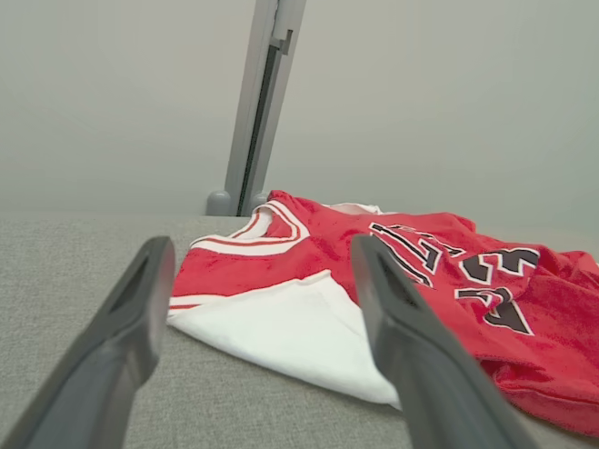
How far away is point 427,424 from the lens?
67 millimetres

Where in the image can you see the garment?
(418, 269)

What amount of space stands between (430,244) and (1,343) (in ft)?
0.984

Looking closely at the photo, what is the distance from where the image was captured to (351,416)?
226 millimetres

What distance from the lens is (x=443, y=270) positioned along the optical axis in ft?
1.164

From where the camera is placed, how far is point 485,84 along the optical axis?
769mm

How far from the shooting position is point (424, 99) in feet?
2.461

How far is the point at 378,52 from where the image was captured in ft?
2.248

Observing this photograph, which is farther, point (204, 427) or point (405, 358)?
point (204, 427)

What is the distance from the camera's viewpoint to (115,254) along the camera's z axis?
0.312 meters

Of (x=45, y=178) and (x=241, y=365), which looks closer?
(x=241, y=365)

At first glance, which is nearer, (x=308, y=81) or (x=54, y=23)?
(x=54, y=23)

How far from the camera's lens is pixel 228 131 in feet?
2.212

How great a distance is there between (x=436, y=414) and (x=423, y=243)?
0.310 meters

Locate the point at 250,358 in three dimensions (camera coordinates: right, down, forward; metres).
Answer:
(-0.025, 0.070, 0.234)

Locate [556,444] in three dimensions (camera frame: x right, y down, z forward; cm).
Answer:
(13.7, 11.7, 24.2)

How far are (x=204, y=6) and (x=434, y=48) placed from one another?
0.363m

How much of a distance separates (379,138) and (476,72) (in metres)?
0.193
